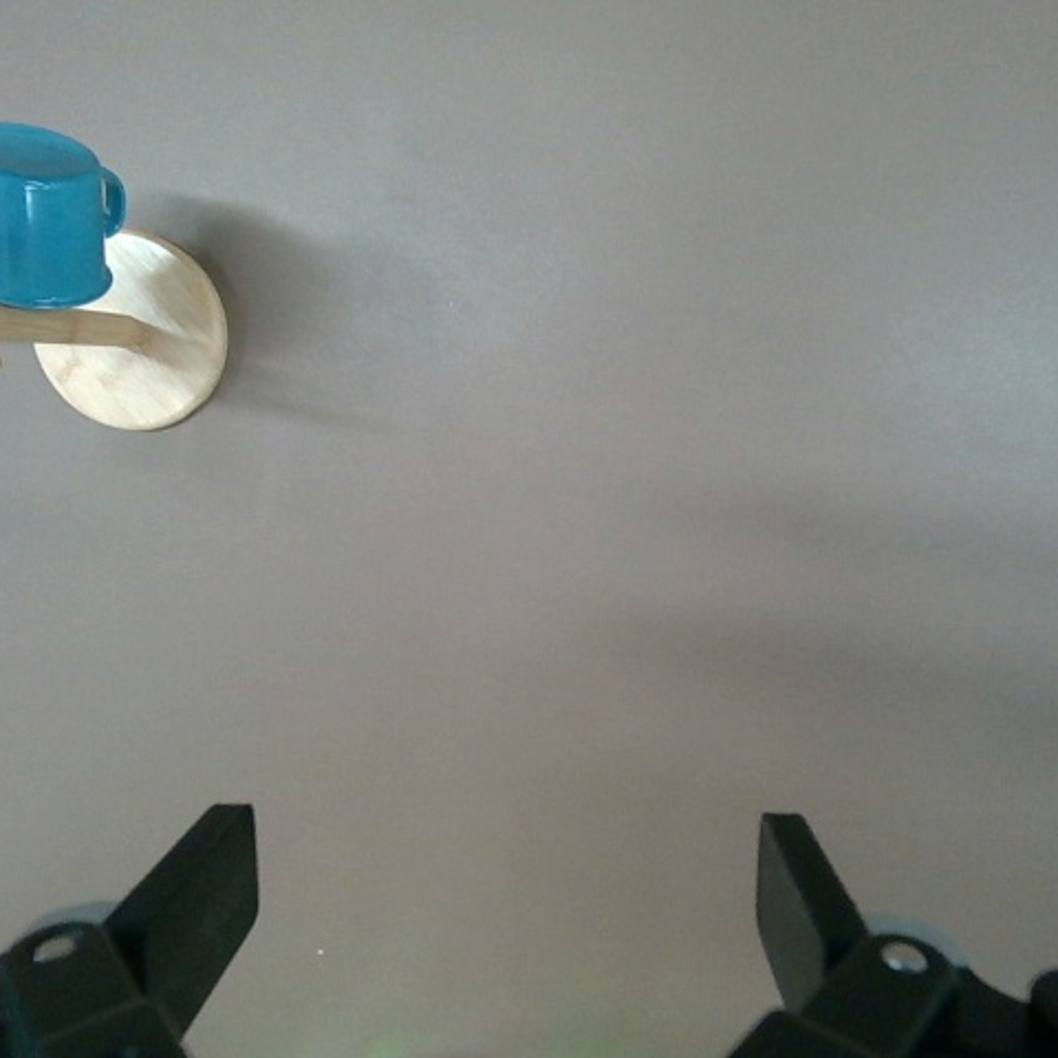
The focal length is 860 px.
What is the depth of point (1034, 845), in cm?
62.7
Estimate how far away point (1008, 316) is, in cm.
55.5
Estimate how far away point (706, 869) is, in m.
0.641
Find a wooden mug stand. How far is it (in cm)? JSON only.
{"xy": [137, 362], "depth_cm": 56.8}
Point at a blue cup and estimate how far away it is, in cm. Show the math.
Position in the image: (38, 208)
Edges: (26, 308), (46, 130)
Apparent span = √((46 - 26)² + (308 - 130)²) = 179 px
Real span ≈ 9.0 cm
Depth = focal length · real span / apparent span = 860 · 9.0 / 179 = 43.2 cm
